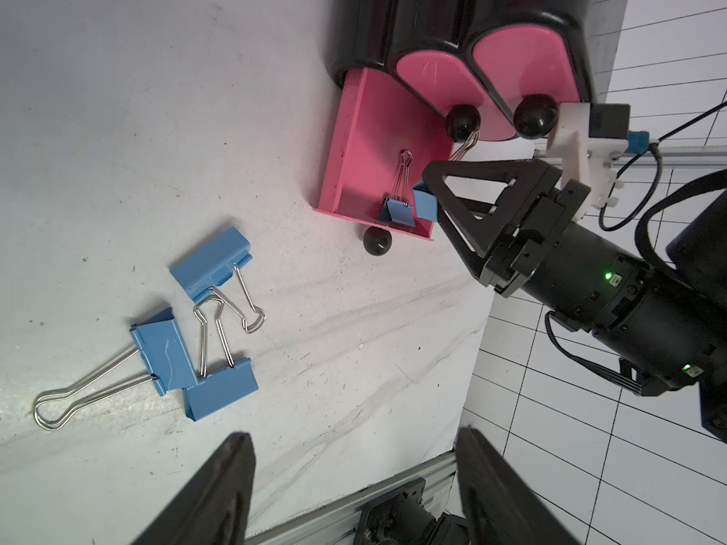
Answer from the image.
**State the distance between the gripper fingertips and the drawer located at column 363, row 139.
[1] 41.7 cm
[2] 92.7 cm
[3] 62.2 cm
[4] 27.9 cm**
[4] 27.9 cm

